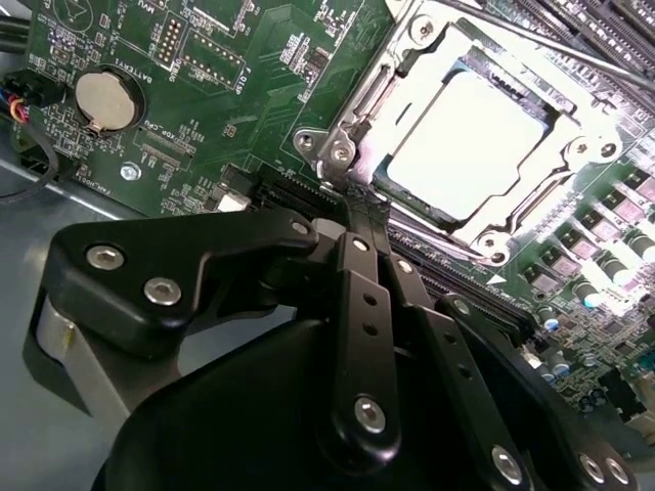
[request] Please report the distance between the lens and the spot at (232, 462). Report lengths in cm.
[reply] 5.6 centimeters
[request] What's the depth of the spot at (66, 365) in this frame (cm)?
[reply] 7.2 centimeters
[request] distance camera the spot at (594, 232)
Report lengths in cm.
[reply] 15.6 centimeters
